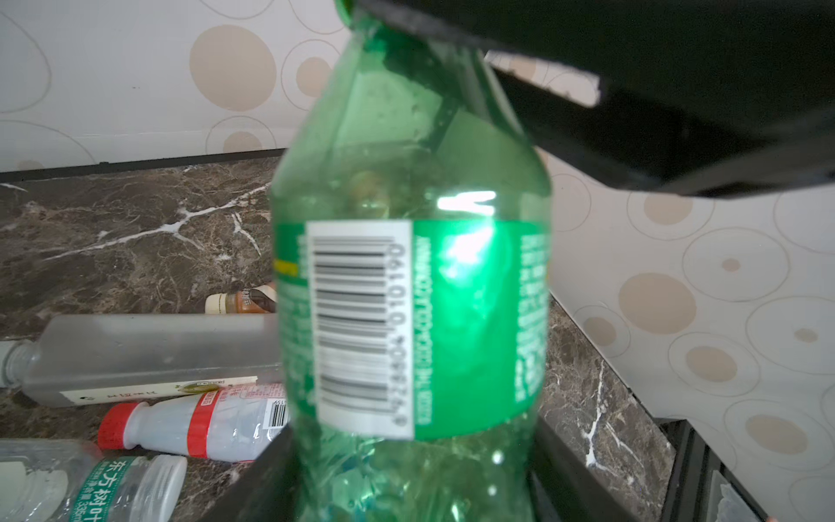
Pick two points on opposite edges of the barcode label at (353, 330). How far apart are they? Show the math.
Real size ≈ 2.1 cm
Edges: (312, 331), (412, 329)
Size in the image = √((412 − 312)² + (331 − 329)²) = 100 px
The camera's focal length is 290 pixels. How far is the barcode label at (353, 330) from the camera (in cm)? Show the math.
Depth = focal length × real size ÷ size in the image = 290 × 2.1 ÷ 100 = 6.1 cm
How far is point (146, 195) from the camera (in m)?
0.352
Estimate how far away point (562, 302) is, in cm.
61.6
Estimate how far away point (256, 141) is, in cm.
47.9
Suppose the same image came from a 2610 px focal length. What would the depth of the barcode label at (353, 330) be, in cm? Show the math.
Depth = focal length × real size ÷ size in the image = 2610 × 2.1 ÷ 100 = 54.8 cm
